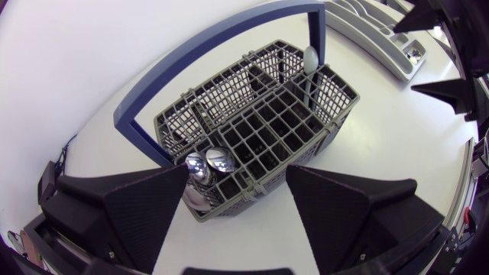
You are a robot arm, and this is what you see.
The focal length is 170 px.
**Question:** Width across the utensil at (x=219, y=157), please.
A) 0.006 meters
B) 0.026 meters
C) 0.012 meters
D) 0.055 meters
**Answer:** B

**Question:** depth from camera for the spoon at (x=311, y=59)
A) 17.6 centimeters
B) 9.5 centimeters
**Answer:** A

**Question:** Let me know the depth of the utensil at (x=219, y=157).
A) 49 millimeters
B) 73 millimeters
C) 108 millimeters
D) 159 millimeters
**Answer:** D

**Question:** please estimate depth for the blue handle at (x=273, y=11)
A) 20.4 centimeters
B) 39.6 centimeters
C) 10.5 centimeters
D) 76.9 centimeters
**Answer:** C

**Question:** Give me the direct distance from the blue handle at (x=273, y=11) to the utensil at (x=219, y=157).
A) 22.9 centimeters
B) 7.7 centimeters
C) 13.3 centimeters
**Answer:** C

